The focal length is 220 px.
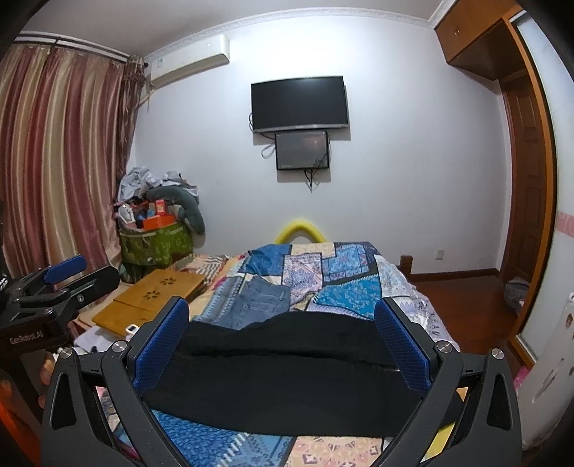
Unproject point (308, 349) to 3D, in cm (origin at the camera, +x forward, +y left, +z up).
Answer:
(41.1, -5.8, -22.5)

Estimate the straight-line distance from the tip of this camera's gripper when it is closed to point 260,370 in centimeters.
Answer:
30.8

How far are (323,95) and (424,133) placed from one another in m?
0.875

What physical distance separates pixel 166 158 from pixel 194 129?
1.328ft

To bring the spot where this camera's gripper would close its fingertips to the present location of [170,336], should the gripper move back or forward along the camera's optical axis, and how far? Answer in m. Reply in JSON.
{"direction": "back", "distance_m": 0.040}

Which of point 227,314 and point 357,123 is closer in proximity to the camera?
point 227,314

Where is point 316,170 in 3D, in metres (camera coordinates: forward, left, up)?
(1.639, -0.278, 0.521)

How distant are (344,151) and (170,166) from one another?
5.104 feet

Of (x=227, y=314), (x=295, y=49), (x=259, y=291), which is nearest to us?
(x=227, y=314)

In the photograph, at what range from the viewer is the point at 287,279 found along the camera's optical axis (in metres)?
0.900

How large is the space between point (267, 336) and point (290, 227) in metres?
1.359

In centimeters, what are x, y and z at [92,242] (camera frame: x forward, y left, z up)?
(129.1, 148.8, -3.1)

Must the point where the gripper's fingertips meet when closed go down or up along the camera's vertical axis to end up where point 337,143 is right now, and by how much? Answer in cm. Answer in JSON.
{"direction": "up", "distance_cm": 76.5}

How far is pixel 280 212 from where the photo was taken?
1783mm

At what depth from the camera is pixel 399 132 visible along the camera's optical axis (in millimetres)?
1421

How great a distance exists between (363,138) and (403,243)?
3.017 ft

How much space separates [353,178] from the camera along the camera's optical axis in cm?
160.3

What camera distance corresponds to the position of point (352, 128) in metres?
1.488

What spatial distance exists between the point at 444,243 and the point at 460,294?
0.484m

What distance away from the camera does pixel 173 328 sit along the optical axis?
0.093 m

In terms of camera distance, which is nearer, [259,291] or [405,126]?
[259,291]

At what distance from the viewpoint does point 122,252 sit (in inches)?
64.06

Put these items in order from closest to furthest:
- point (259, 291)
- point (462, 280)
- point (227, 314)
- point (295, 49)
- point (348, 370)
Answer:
point (348, 370) < point (227, 314) < point (259, 291) < point (295, 49) < point (462, 280)

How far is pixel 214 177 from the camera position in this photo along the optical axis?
1798mm

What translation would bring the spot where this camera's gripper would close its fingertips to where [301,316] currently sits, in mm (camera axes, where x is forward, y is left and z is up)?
(414, -54, -163)

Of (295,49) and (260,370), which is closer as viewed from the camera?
(260,370)

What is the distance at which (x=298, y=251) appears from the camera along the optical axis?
3.403ft
